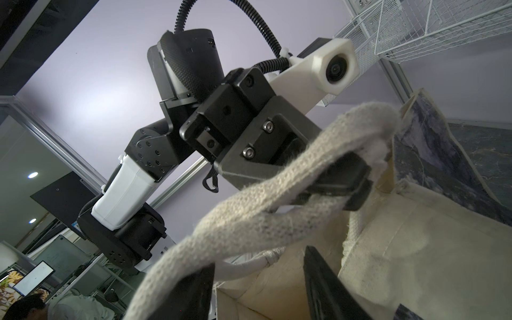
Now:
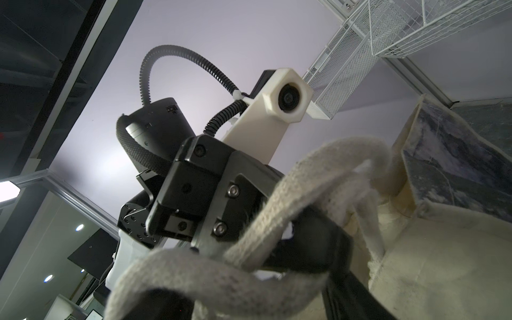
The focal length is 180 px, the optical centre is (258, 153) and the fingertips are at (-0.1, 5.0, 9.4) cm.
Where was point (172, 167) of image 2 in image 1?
[218, 88]
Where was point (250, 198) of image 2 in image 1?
[281, 137]
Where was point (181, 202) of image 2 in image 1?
[219, 119]
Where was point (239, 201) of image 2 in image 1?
[270, 136]
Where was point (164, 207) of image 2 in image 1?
[202, 119]
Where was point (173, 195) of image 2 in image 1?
[215, 110]
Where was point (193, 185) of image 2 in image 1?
[232, 111]
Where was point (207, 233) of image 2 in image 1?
[235, 154]
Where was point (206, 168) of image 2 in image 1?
[249, 100]
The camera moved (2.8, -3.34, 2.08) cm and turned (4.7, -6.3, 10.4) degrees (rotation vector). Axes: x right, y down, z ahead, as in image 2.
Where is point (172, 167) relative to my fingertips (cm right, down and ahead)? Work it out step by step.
In image 1: (218, 88)
Lens distortion: small, but non-square pixels can throw off triangulation
Depth ≈ 11.9 cm
Right of the camera ≈ -5.8 cm
Down from the camera ≈ 0.8 cm
From the fingertips = (right, down, depth) - fingertips = (-5.8, 0.8, 11.9) - (-0.1, 5.0, 9.4) = (-5.7, -4.2, 2.5) cm
Between the fingers? no
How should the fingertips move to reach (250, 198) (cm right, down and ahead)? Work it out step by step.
In image 1: (281, 137)
Lens distortion: small
Corrected for the turn = (281, 137) rotated by (-4.7, 6.3, -10.4) degrees = (299, 146)
Parallax in y = 146 - 198 = -52 px
Pixels from centre = 146 - 153 = -7 px
Depth = (focal length × move down - pixels from centre × move ahead) / parallax = (180 × (-3.34) - (-7) × 2.08) / (-52) = (-601.2 - (-14.56)) / (-52) = -586.64 / (-52) = 11.3 cm
Right of the camera ≈ -0.5 cm
Down from the camera ≈ 2.6 cm
From the fingertips = (right, down, depth) - fingertips = (-0.5, 2.6, 11.3) - (-0.1, 5.0, 9.4) = (-0.4, -2.4, 1.9) cm
Between the fingers? no
